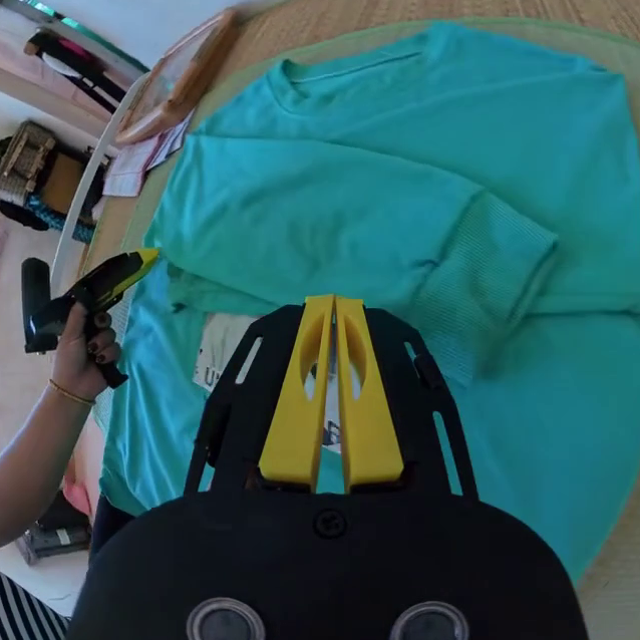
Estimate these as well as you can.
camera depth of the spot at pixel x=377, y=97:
282 mm.
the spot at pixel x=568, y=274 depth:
174 mm.
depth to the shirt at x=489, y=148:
213 mm.
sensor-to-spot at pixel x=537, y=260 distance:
186 mm.
